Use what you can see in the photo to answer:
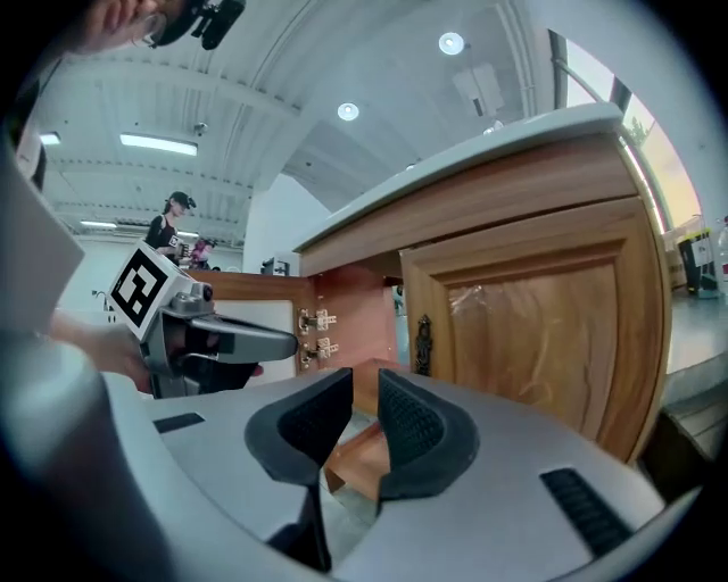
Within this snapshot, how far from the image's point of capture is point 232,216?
365.5cm

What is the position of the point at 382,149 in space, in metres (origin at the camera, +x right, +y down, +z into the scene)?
(0.646, -4.962, 5.317)

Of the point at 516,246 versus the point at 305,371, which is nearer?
the point at 516,246

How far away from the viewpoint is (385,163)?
19.734 ft

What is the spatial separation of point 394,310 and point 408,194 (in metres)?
0.508

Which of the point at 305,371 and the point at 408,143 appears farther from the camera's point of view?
the point at 408,143

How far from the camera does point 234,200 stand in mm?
3044

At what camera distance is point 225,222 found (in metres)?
3.817

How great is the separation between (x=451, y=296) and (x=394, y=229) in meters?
0.119

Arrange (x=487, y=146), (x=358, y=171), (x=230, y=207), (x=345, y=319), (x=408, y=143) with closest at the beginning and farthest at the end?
(x=487, y=146) → (x=345, y=319) → (x=230, y=207) → (x=408, y=143) → (x=358, y=171)

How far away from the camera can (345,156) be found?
5.622 meters

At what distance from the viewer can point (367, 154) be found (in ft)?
18.254

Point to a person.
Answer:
[166, 231]

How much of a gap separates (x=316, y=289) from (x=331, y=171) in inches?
303.76

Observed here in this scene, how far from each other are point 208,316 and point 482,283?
0.291m

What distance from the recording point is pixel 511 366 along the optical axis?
13.6 centimetres

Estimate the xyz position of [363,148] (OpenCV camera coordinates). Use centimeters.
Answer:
(-5.8, -495.4, 526.5)

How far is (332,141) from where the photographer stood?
15.828ft
